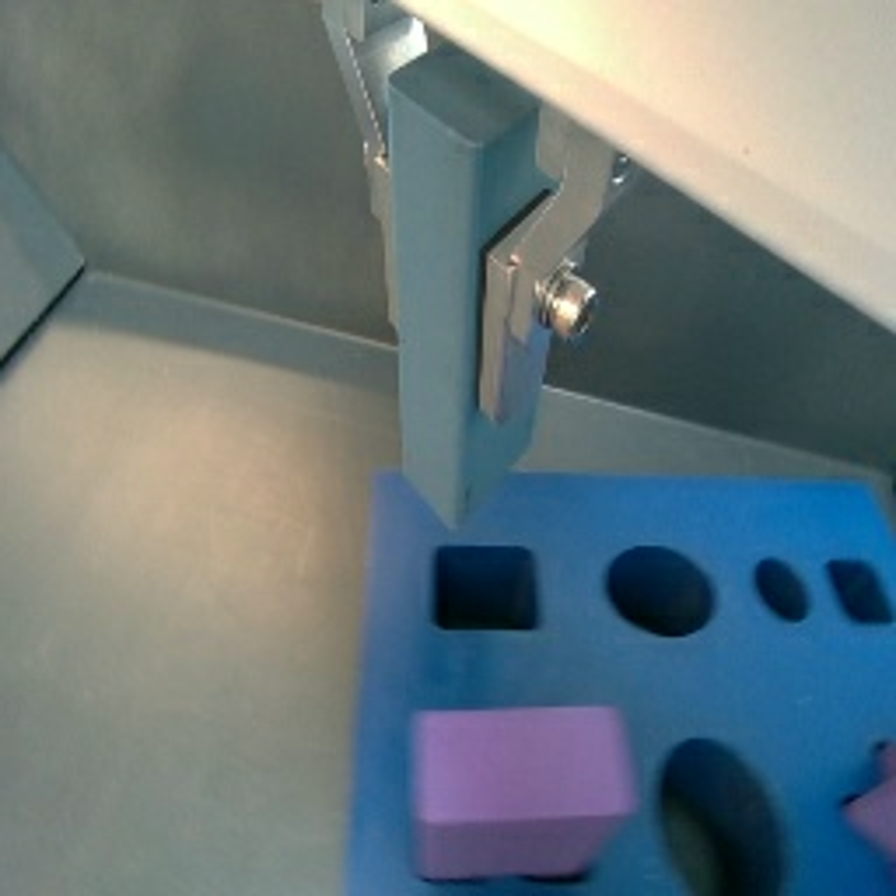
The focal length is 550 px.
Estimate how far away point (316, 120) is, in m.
0.304
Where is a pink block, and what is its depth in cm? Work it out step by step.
Pixel: (495, 792)
Opposite edges: (414, 792), (635, 792)
Span in the image = 635 - 414 = 221 px
Physical span ≈ 5.5 cm
Depth = focal length · physical span / span in the image = 550 · 5.5 / 221 = 13.7 cm
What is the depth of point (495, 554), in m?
0.234
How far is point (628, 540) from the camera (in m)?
0.233
